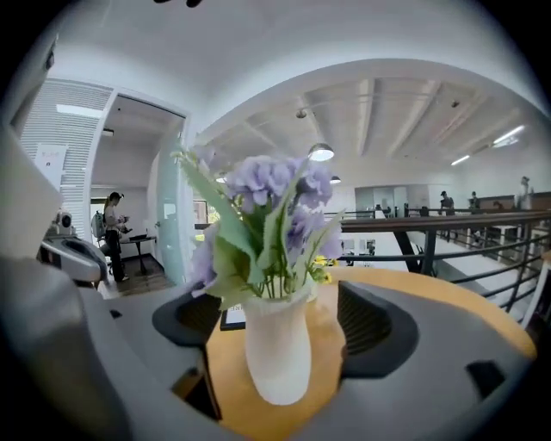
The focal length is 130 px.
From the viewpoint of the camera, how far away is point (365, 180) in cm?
477.1

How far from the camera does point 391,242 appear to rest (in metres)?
2.802

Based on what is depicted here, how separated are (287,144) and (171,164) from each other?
11.642 ft

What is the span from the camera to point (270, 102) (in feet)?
3.192

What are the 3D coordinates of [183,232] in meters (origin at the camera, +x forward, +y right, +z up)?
(1.230, -0.999, -0.143)

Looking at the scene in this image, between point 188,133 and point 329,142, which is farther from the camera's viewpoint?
point 329,142

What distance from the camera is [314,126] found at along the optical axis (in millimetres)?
2961

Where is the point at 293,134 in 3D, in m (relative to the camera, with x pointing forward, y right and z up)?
(3.372, 0.499, 2.450)

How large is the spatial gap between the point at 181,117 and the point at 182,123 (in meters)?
0.098

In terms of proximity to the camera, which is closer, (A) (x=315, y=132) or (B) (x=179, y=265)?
(B) (x=179, y=265)

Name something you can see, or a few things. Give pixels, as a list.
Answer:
- flowers (266, 215)
- vase (277, 349)

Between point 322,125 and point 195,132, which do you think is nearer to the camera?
point 195,132

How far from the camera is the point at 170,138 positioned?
127.0 centimetres

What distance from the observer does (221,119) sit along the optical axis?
1.140 m

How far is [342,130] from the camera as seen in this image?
10.838 ft

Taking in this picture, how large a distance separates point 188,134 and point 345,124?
3961 mm

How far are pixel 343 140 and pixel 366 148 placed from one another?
4.135 ft

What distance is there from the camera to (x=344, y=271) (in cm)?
55.9
